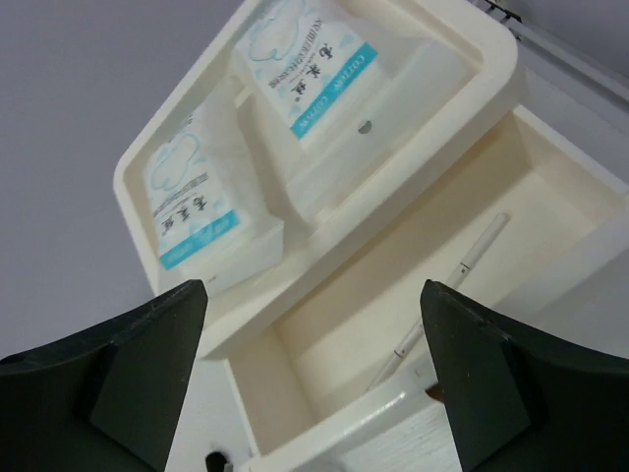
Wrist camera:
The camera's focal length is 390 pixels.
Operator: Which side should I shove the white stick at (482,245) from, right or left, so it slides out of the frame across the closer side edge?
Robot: left
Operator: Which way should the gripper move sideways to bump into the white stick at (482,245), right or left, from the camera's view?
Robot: right
